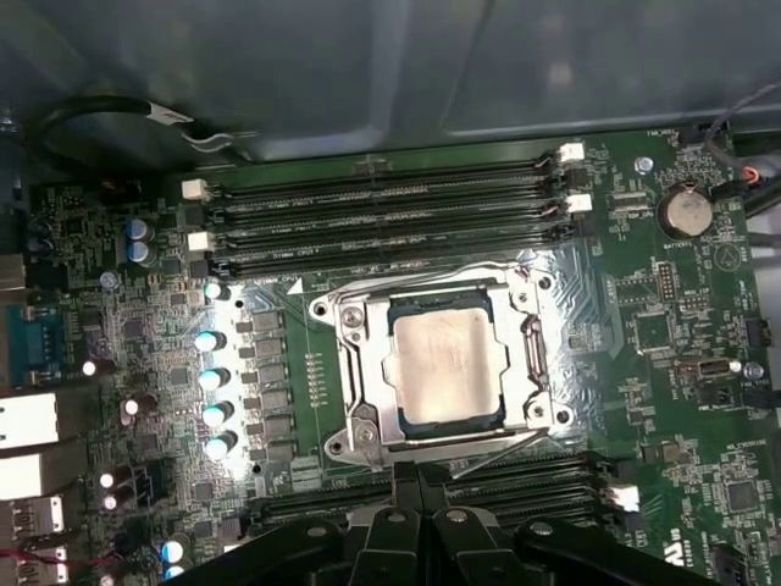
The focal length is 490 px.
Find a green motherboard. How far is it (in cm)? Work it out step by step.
Position in the image: (239, 275)
Edge pixels: (99, 408), (765, 352)
Apparent span = √((765 − 99)² + (408 − 352)²) = 668 px
True span ≈ 28.1 cm
Distance from the camera = focal length × true span / apparent span = 490 × 28.1 / 668 = 20.6 cm
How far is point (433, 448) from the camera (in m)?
0.195
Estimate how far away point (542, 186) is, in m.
0.202
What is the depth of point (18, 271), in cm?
16.7
